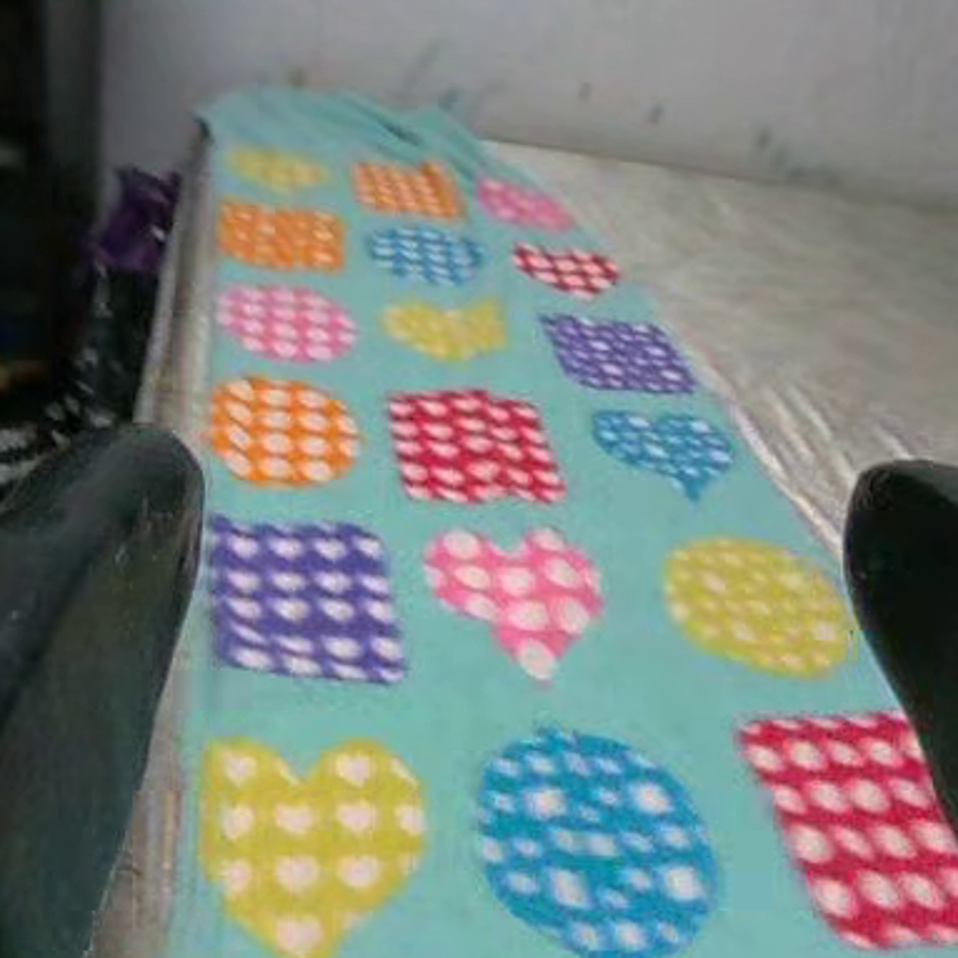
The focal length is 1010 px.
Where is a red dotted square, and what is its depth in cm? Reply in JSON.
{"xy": [866, 831], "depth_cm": 56.1}
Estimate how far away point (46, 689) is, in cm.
6.4
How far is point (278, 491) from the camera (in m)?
0.702
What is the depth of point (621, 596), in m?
0.685
